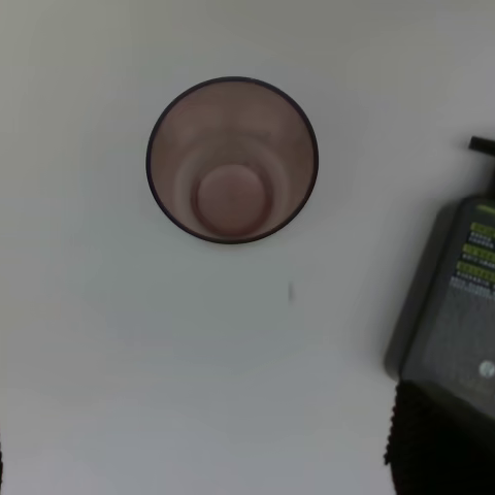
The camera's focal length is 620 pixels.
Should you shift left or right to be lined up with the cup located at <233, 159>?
Right
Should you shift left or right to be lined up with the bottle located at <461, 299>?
Right
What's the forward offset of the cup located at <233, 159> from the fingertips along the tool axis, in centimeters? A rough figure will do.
Approx. 24 centimeters
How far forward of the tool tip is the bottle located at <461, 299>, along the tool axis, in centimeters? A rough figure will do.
Approx. 17 centimeters
